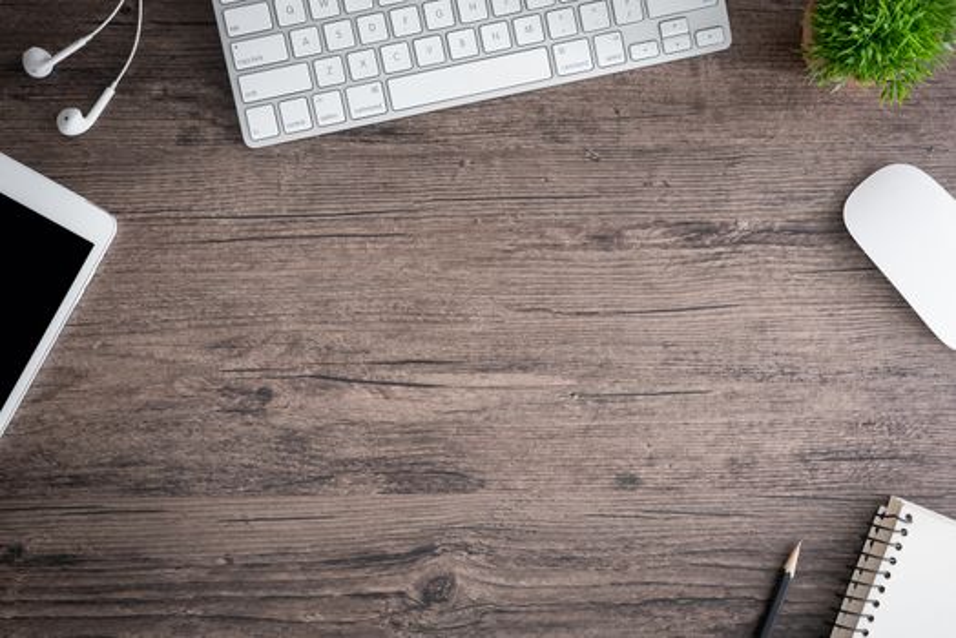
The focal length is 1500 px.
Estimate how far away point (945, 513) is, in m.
0.90
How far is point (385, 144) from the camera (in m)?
0.87
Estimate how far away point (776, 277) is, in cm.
88.5
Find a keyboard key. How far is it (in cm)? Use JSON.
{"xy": [469, 79], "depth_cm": 85.7}
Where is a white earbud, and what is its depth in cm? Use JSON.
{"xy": [48, 61], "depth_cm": 84.0}
